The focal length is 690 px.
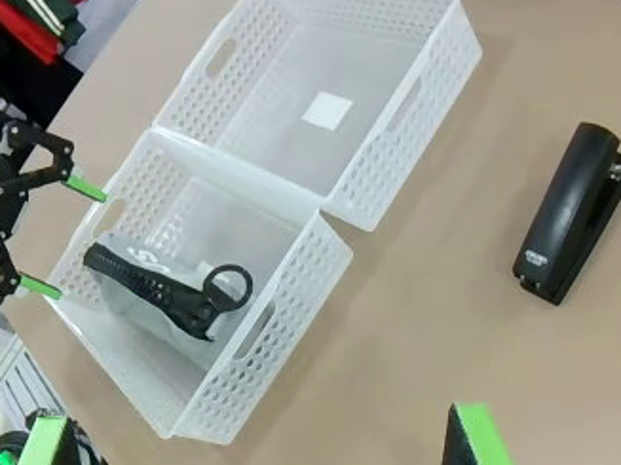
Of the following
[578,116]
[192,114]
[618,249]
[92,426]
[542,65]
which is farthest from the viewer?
[192,114]

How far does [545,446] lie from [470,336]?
0.329 feet

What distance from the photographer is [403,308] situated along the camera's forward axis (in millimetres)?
523

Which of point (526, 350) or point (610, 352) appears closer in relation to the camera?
point (610, 352)

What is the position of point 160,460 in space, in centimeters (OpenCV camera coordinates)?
(-13.3, 20.6, 59.0)

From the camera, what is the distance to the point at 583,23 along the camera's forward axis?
54.0 cm

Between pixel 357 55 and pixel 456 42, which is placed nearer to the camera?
pixel 456 42

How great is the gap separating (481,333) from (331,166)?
232mm

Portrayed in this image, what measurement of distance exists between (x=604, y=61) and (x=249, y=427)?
1.360ft

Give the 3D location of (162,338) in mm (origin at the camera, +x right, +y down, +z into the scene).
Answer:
(-144, 104, 659)

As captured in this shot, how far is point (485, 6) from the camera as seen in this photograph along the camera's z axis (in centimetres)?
61.5

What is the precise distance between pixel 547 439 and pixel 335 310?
0.210 meters

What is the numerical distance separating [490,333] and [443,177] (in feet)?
0.474

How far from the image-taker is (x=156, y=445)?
1.972ft

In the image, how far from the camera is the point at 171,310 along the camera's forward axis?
21.15 inches

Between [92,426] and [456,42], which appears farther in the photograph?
[92,426]

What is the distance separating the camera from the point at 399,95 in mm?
523

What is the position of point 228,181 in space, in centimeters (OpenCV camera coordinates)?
(-7.9, -5.0, 66.5)

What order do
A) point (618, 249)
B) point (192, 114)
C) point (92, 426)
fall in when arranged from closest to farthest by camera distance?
1. point (618, 249)
2. point (92, 426)
3. point (192, 114)

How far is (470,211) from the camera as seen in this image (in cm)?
52.6

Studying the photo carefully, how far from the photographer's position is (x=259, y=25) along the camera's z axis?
0.746m

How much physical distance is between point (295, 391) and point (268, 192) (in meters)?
0.174

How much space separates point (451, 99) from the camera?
57.9 centimetres
